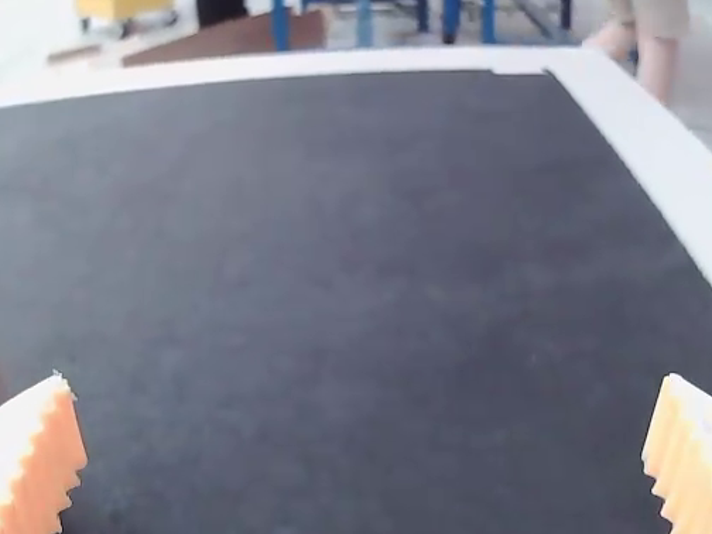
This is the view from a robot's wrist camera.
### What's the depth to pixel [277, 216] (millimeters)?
About 609 mm from the camera.

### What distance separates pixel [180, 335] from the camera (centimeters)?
About 47.2 cm.

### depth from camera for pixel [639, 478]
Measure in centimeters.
About 34.6 cm from the camera.

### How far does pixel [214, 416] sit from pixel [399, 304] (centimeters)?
They're about 14.7 cm apart.

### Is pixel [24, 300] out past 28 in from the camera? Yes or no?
no

